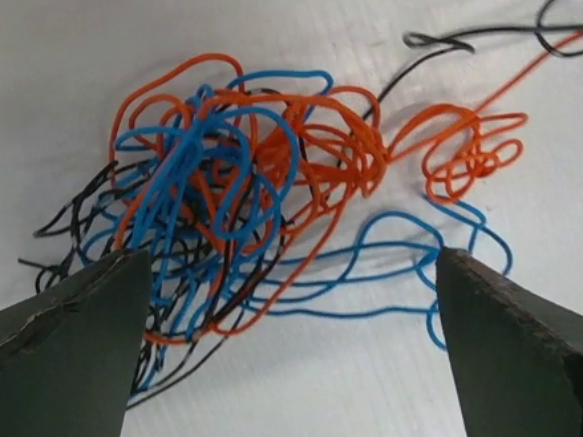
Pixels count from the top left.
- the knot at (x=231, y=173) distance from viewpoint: 17.8 centimeters
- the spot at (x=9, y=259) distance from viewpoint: 19.6 centimeters
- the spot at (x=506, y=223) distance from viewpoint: 21.0 centimeters
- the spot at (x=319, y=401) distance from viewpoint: 22.2 centimeters
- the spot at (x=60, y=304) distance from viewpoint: 10.4 centimeters
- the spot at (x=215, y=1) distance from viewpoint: 18.1 centimeters
